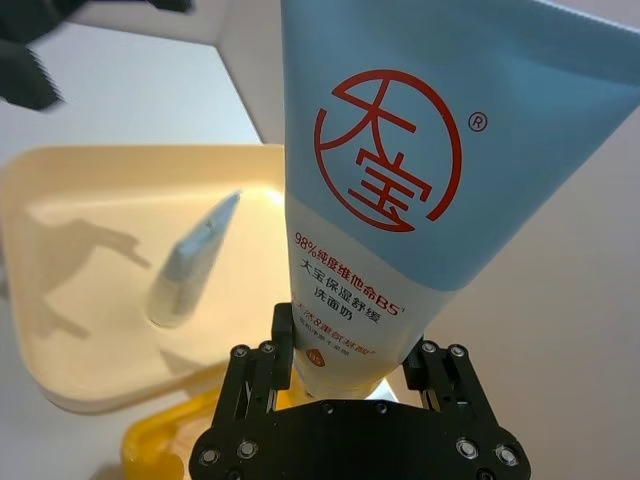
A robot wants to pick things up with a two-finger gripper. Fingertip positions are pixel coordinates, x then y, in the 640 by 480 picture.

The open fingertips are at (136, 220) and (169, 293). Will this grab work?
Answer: No

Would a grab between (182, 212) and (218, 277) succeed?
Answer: Yes

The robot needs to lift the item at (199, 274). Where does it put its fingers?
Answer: [[190, 220], [220, 258]]

